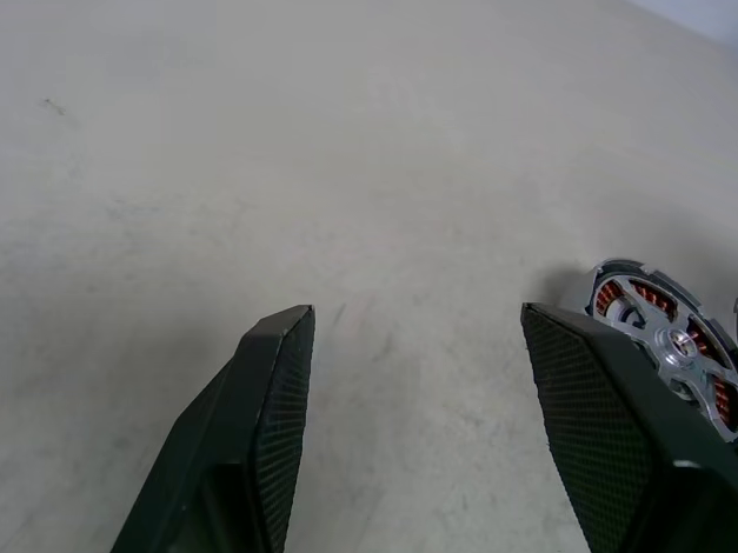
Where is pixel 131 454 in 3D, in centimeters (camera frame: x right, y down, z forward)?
(-6.2, 4.7, 12.1)

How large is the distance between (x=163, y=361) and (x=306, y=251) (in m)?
0.066

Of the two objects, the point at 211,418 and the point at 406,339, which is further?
the point at 406,339

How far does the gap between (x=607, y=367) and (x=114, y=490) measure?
0.117 meters

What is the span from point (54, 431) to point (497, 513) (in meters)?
0.132

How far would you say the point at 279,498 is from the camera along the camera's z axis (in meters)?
0.071

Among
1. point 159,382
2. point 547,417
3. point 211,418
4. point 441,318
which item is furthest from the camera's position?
point 441,318

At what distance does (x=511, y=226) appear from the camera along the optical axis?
0.233 m

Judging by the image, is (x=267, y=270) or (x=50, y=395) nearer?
(x=50, y=395)

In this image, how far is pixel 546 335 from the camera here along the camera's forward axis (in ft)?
0.305

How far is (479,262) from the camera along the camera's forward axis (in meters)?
0.210

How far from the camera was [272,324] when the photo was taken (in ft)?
0.299

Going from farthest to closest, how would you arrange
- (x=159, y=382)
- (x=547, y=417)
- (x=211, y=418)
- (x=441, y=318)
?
(x=441, y=318) > (x=159, y=382) > (x=547, y=417) > (x=211, y=418)

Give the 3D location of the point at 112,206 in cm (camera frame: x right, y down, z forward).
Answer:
(-8.8, -2.4, 15.9)

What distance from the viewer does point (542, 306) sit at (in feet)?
0.330

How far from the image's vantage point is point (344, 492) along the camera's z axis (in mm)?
137

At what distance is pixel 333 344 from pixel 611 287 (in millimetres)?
129

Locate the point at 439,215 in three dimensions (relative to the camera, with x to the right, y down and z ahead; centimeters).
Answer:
(3.3, -2.8, 21.7)

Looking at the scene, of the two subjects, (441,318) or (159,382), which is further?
(441,318)

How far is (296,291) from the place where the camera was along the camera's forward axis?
16.8 cm

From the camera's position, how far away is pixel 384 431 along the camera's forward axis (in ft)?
0.497

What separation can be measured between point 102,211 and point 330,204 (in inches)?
3.30
